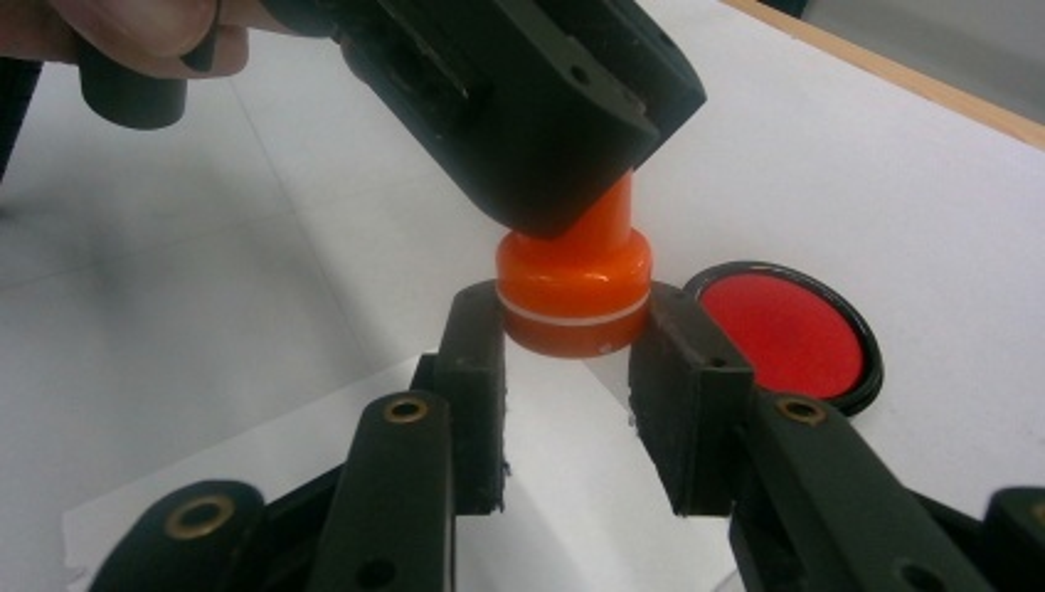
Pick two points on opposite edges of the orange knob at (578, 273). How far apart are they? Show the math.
Actual size ≈ 2.2 cm
Endpoints: (498, 295), (650, 254)
Size in pixels = √((650 - 498)² + (295 - 254)²) = 157 px
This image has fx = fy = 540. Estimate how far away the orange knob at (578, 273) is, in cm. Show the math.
Distance = focal length · actual size / size in pixels = 540 · 2.2 / 157 = 7.6 cm
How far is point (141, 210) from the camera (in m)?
0.220
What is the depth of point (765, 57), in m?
0.372
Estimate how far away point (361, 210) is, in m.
0.230
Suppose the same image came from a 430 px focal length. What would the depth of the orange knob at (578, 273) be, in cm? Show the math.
Distance = focal length · actual size / size in pixels = 430 · 2.2 / 157 = 6.0 cm
